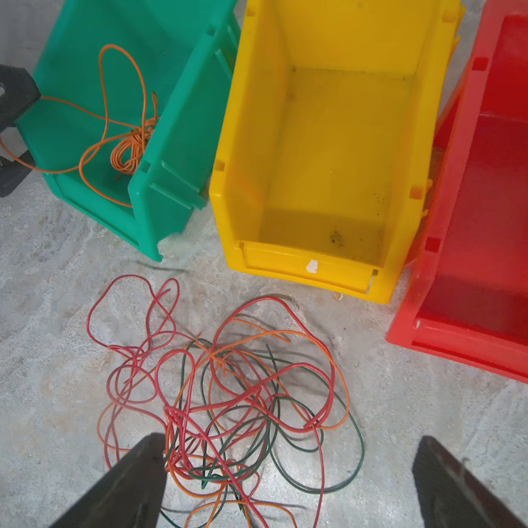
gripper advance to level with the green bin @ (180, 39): 0.263 m
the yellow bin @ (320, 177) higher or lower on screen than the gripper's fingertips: higher
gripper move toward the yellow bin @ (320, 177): 0.027 m to the right, then 0.049 m up, then 0.193 m forward
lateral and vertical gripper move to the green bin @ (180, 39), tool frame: 0.097 m to the left, then 0.149 m up
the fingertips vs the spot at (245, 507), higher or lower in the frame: higher
